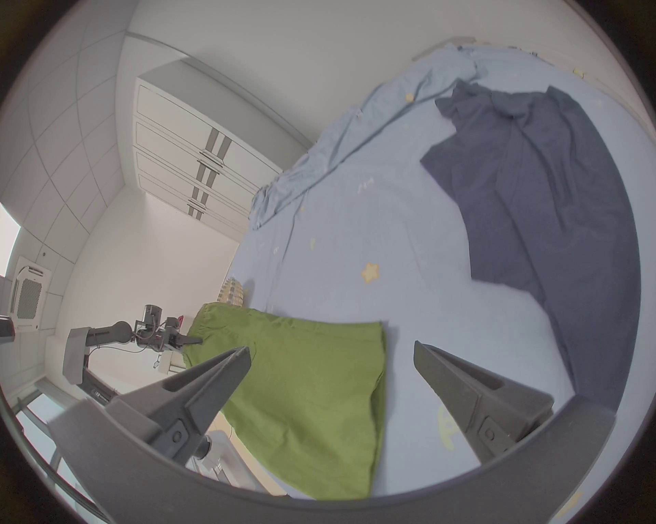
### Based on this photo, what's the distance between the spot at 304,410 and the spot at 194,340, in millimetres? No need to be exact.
348 mm

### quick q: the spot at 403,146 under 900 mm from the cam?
yes

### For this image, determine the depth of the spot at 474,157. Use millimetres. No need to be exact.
204 mm

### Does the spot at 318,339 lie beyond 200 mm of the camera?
yes

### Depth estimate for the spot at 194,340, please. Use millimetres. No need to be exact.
380 mm

